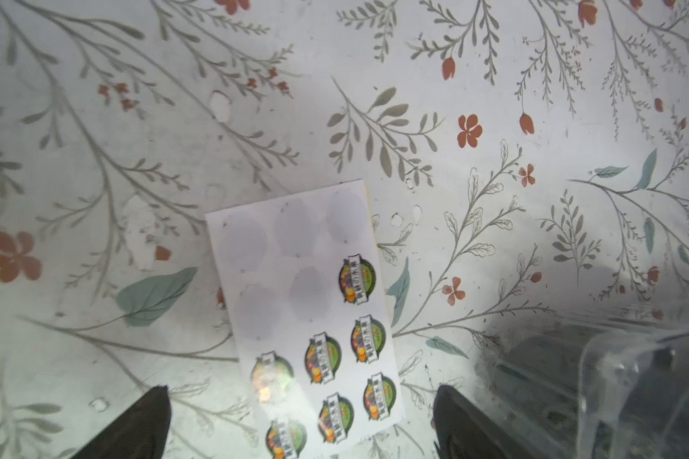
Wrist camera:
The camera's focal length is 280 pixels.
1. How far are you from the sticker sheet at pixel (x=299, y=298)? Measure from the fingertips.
4.1 centimetres
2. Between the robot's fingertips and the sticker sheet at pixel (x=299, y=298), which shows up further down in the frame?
the robot's fingertips
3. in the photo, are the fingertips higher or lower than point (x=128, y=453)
higher
